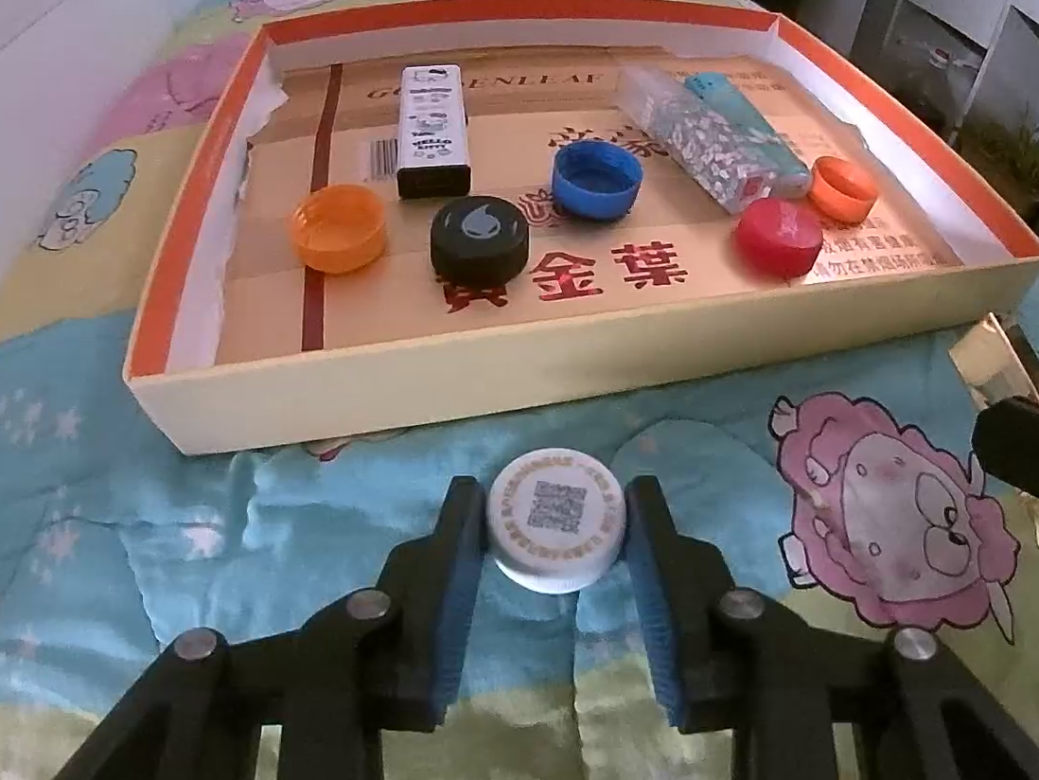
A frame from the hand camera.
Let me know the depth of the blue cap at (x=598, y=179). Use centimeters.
19.5 centimeters
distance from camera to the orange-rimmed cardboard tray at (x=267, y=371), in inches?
4.2 inches
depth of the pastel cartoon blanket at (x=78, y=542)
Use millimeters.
102 millimeters
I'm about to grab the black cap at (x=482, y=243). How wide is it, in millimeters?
28 millimeters
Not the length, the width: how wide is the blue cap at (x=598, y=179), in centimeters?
3.0 centimeters
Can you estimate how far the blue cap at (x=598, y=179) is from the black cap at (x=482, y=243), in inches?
2.2 inches
